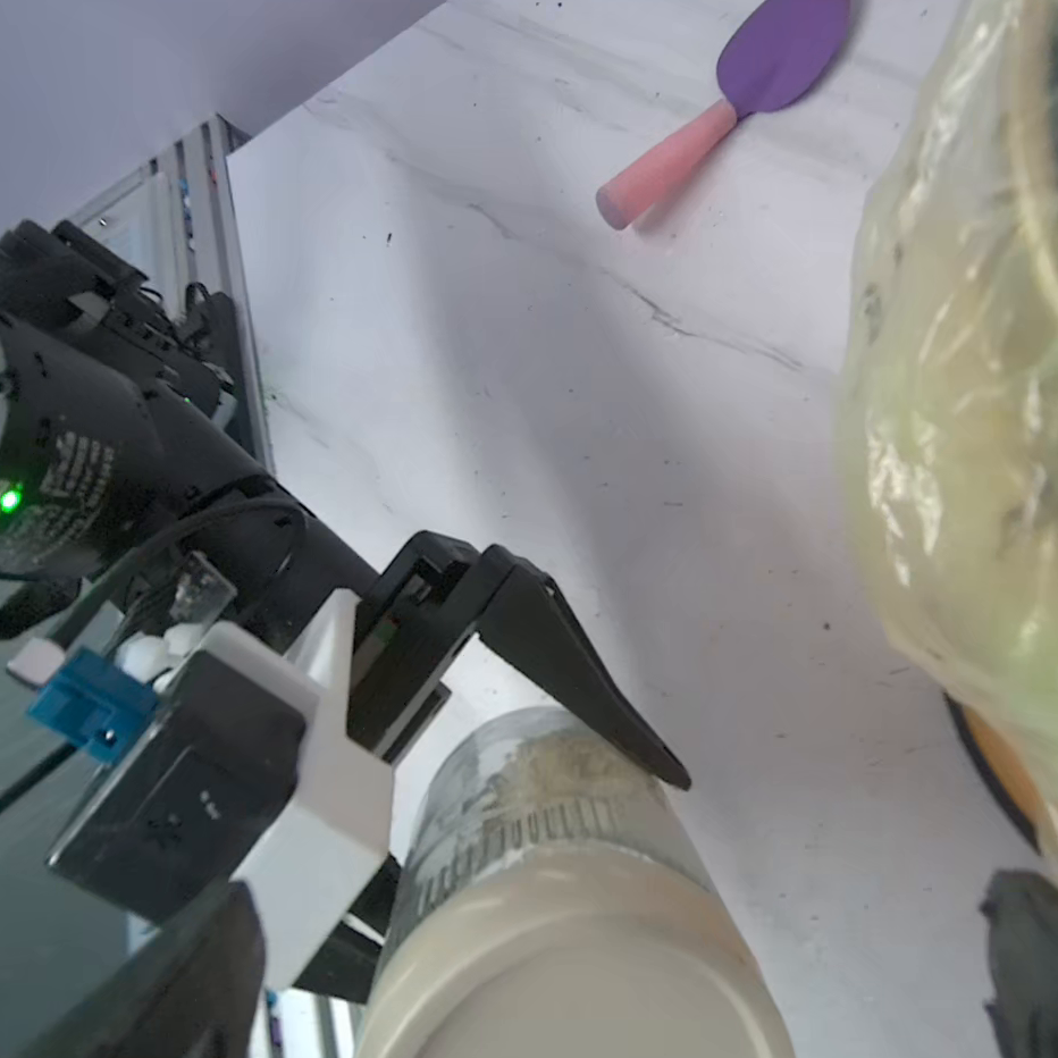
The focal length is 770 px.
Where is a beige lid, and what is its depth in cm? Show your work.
Location: (578, 1043)
Endpoints: (367, 1014), (778, 1014)
Apparent span = 778 - 367 = 411 px
Physical span ≈ 7.0 cm
Distance from the camera = focal length · physical span / apparent span = 770 · 7.0 / 411 = 13.1 cm
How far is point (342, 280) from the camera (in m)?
0.555
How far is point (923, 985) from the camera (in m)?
0.289
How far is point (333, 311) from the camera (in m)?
0.546
